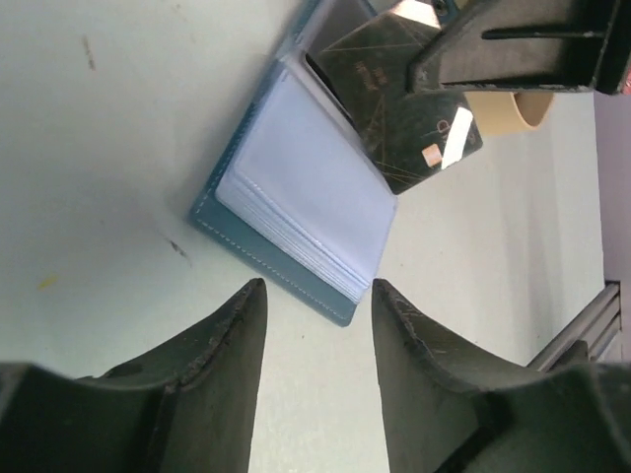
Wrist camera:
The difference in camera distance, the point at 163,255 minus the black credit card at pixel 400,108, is -5 cm.
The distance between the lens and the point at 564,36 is 18 cm.
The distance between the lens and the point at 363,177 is 21 cm.
